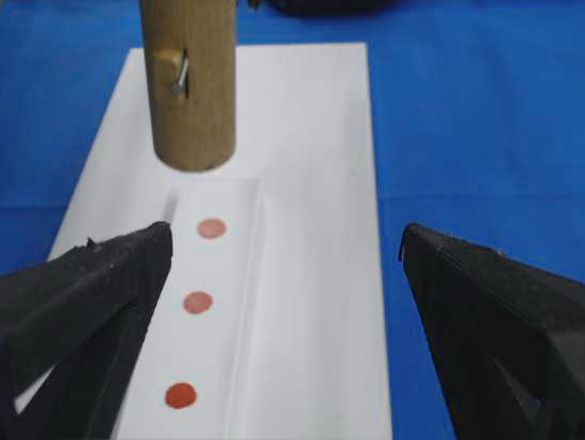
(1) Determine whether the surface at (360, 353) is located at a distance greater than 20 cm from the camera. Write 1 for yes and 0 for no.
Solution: 1
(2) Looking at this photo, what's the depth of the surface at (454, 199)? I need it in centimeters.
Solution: 48.1 cm.
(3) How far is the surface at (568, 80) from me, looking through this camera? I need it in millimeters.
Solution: 575 mm.
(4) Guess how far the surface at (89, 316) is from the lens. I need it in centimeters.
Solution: 11.7 cm.
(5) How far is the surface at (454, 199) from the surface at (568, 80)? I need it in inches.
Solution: 7.2 in.
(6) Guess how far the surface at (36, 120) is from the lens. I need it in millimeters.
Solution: 567 mm.
